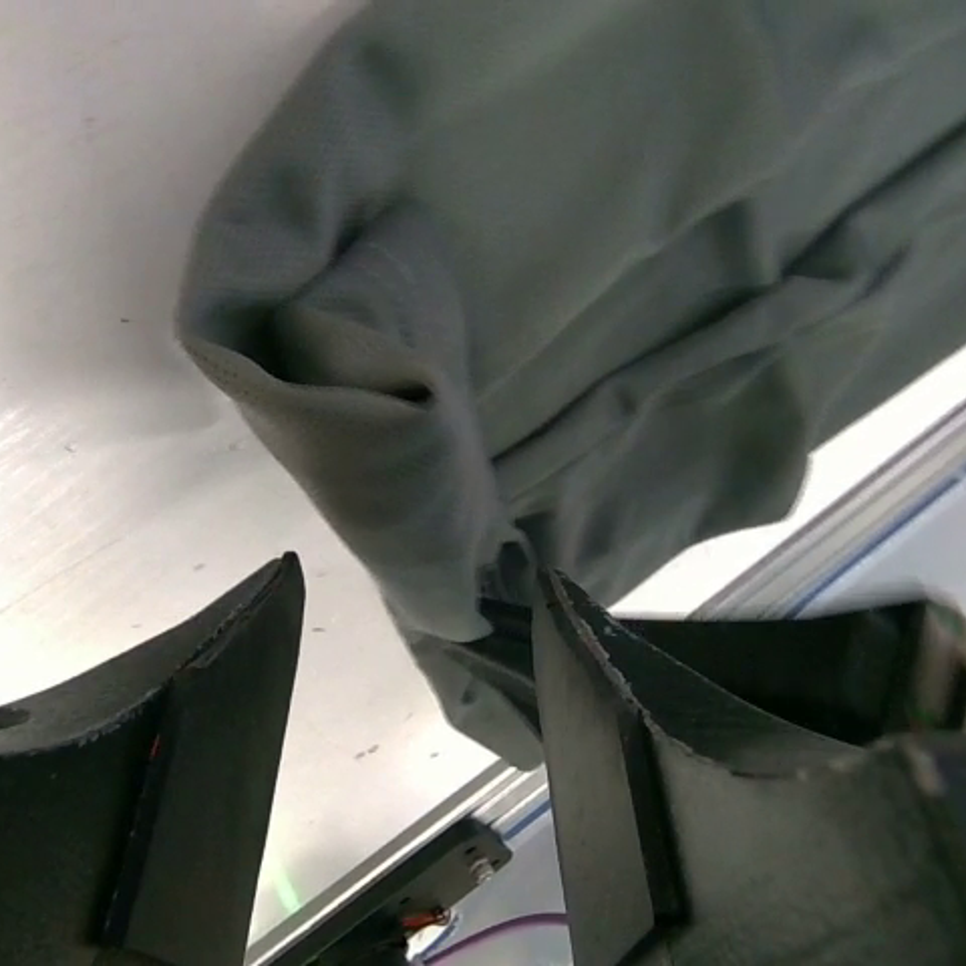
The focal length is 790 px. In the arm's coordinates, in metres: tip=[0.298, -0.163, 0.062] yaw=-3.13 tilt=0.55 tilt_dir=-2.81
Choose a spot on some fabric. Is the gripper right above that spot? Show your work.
Fabric: pixel (552, 270)
Spot straight below the gripper: (376, 525)
Gap right in the image ≈ 0.060 m
Gap up in the image ≈ 0.030 m
Image right, in the arm's axes = (cos(yaw), sin(yaw)) = (cos(-3.13), sin(-3.13)) = (-1.000, -0.012)
Image up, in the arm's axes = (-sin(yaw), cos(yaw)) = (0.012, -1.000)
Move = gap right × image right + gap up × image up = 0.060 × (-1.000, -0.012) + 0.030 × (0.012, -1.000) = (-0.060, -0.031) m
New position = tip + move = (0.298, -0.163) + (-0.060, -0.031) = (0.238, -0.194) m
Distance to move = √((-0.060)² + (-0.031)²) = 0.068 m
Lined up (within 0.02 m)? 0.068 ≥ 0.02, so no
